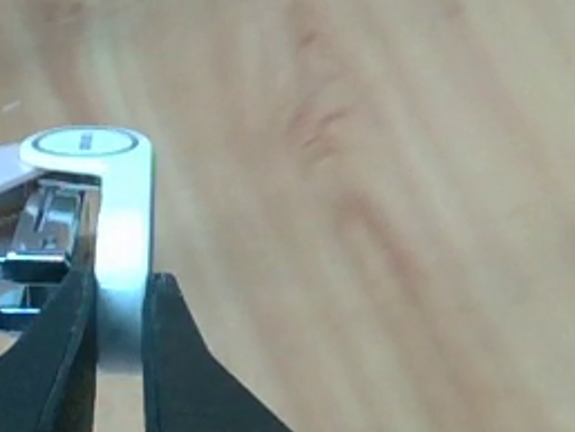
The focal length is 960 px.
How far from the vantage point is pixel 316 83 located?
43.2 centimetres

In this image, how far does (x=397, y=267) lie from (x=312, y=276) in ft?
0.113

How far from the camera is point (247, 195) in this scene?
0.408 metres

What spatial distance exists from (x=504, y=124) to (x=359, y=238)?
0.084 m

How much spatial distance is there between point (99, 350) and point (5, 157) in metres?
0.078

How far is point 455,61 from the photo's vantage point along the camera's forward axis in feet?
1.442

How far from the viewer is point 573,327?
1.296ft

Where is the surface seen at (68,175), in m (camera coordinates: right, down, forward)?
(-0.040, -0.007, 0.173)

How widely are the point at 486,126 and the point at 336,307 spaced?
0.106 metres

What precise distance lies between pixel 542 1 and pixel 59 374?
39.9 cm

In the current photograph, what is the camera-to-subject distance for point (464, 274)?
401 millimetres

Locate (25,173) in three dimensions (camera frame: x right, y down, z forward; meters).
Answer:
(-0.048, -0.008, 0.170)

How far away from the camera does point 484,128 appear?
428 mm

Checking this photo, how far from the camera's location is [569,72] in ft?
1.446

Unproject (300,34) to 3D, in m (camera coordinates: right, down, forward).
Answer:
(0.005, -0.083, 0.441)

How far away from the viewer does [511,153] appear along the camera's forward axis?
42.4 cm

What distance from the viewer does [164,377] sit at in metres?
0.100
